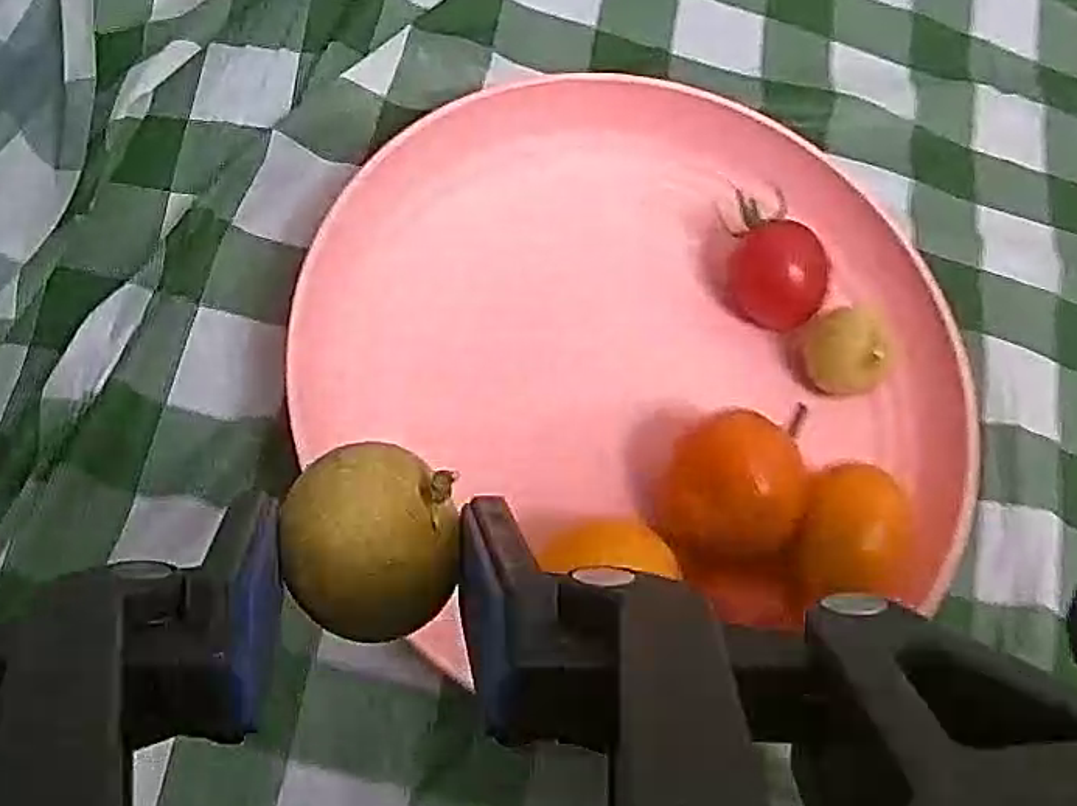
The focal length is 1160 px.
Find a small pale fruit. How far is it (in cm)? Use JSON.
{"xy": [847, 351], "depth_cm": 31.1}
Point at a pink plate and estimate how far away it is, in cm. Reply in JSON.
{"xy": [485, 199], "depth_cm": 33.9}
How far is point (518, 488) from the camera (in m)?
0.301
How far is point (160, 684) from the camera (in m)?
0.092
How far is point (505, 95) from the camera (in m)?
0.340
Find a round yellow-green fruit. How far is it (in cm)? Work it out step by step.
Location: (367, 536)
Edges: (364, 443), (376, 643)
Size in the image = sqrt((376 - 364)**2 + (643 - 443)**2) = 200 px
True size ~ 2.4 cm
Depth = focal length * true size / size in the image = 1160 * 2.4 / 200 = 13.9 cm
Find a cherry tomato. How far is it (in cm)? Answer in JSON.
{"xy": [776, 270], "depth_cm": 32.3}
